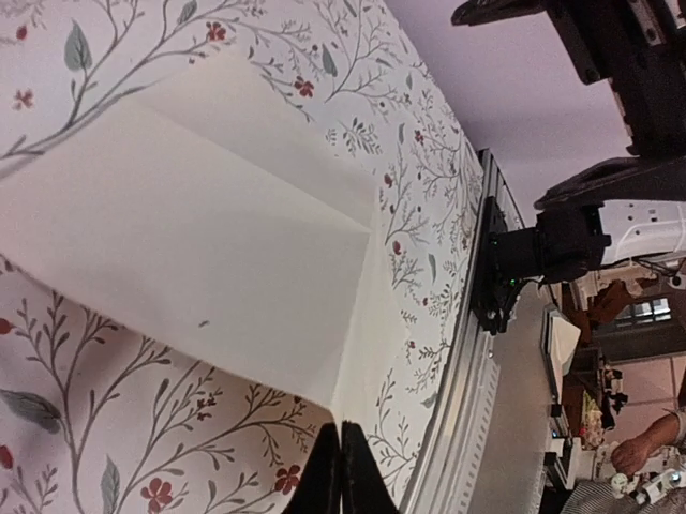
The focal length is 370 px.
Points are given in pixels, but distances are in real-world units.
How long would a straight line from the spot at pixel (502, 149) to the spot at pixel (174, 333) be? ~58 cm
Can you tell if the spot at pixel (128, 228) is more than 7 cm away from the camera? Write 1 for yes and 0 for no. 1
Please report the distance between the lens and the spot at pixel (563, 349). ~70 cm
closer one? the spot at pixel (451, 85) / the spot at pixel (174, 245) the spot at pixel (174, 245)
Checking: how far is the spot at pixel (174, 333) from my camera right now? ~15 cm
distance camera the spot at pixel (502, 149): ~56 cm
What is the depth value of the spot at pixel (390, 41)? ~37 cm
